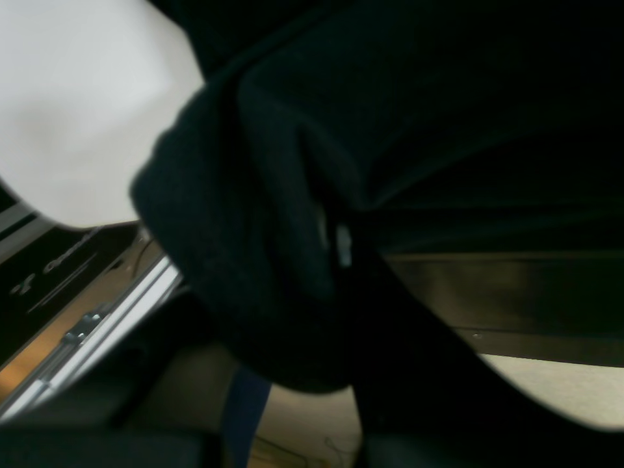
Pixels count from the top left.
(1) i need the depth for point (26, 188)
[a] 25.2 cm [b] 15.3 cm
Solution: a
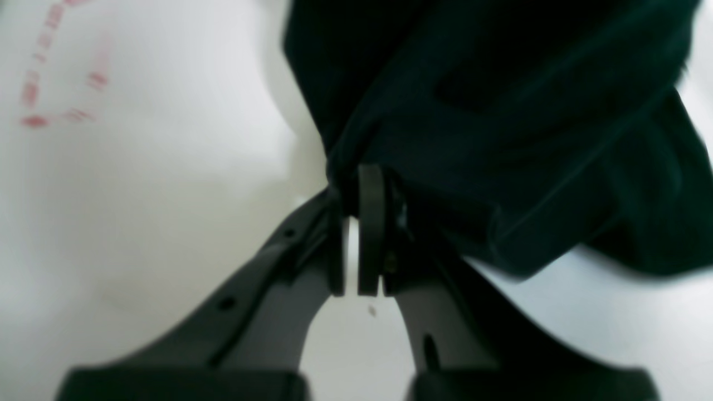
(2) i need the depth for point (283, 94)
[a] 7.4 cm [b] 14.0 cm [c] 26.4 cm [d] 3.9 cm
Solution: c
